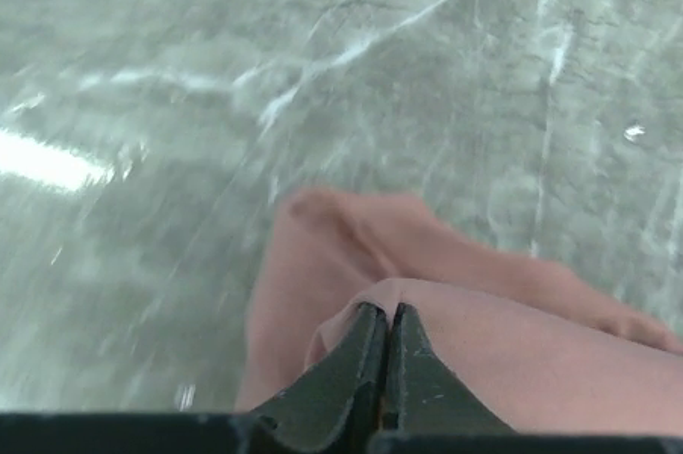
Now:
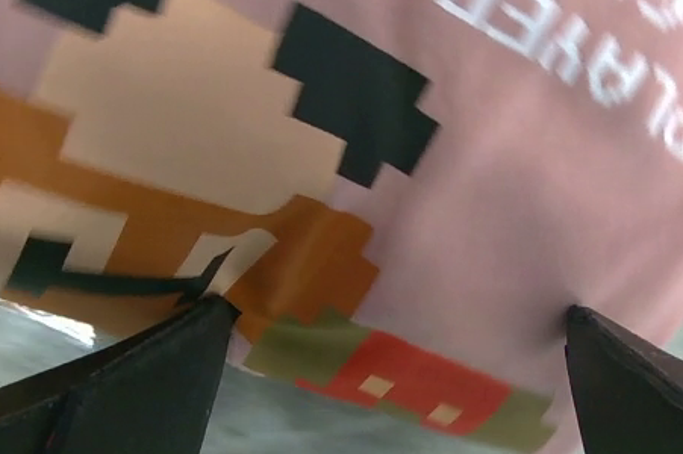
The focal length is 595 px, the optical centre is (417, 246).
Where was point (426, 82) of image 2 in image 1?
out of view
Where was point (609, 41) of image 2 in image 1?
out of view
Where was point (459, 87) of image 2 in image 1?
out of view
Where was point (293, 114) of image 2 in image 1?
out of view
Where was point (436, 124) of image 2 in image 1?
out of view
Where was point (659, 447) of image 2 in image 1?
on the gripper
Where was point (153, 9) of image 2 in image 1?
out of view
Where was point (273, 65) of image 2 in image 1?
out of view
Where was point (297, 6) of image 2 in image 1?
out of view
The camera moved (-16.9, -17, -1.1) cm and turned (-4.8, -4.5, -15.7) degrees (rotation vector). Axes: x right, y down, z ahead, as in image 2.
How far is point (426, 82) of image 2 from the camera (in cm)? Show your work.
In image 1: out of view, so can't triangulate
Depth: about 14.2 cm
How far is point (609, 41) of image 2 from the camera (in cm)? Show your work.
In image 1: out of view, so can't triangulate
Depth: about 15.5 cm
